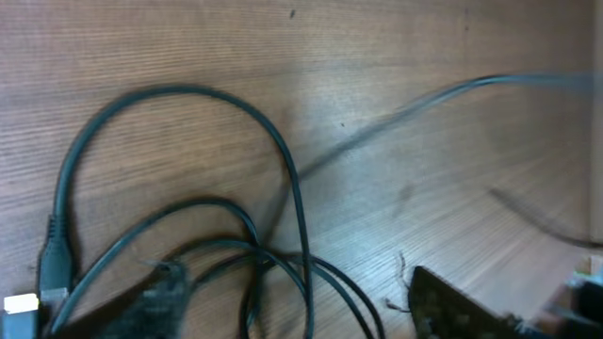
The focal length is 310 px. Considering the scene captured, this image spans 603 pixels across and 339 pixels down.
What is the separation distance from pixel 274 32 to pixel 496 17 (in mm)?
333

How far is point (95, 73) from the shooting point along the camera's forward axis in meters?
0.17

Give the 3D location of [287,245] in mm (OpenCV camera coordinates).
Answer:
(-11, 59, 241)

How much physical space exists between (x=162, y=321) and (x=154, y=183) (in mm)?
122

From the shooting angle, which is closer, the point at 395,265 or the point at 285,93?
the point at 285,93

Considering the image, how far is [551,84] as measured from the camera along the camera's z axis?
1.633ft

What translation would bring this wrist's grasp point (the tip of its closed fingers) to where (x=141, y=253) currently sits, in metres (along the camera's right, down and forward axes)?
(-0.096, 0.017, 0.089)

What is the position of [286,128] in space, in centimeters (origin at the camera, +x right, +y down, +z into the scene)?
(-1.2, -3.2, 23.4)

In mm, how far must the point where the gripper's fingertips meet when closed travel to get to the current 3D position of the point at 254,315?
158

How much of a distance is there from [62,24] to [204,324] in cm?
19.8

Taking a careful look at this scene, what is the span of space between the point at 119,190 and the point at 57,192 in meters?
0.03

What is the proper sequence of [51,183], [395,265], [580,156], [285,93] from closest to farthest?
[51,183] < [285,93] < [395,265] < [580,156]

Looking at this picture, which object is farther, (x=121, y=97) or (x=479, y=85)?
(x=479, y=85)

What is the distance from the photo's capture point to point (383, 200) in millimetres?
298

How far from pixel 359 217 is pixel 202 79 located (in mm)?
177

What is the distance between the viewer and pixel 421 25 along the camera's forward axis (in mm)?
311

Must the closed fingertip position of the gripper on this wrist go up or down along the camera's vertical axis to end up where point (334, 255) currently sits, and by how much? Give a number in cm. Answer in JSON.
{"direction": "down", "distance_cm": 4.1}

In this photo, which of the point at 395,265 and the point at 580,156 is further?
the point at 580,156

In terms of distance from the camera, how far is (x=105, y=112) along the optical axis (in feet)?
0.55

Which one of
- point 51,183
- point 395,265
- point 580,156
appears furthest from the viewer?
point 580,156

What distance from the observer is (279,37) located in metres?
0.23

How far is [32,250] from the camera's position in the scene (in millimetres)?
156

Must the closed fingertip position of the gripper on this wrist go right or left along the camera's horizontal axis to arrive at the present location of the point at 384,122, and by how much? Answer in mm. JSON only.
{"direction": "right", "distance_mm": 80}

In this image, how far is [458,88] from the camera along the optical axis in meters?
0.35

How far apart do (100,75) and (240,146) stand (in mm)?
90

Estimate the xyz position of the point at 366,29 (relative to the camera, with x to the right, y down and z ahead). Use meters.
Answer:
(0.058, -0.125, 0.271)

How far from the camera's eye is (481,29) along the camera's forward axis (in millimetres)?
373
